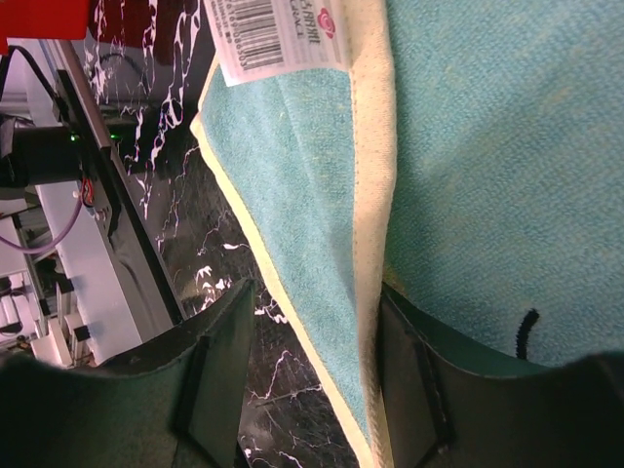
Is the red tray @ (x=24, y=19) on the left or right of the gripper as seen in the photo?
Pretty sure it's left.

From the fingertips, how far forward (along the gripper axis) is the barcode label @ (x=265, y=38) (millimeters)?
38 mm forward.

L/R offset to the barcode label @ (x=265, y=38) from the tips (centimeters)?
1.3 cm left, roughly.

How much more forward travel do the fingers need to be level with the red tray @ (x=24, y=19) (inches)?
10.3 in from the fingertips.

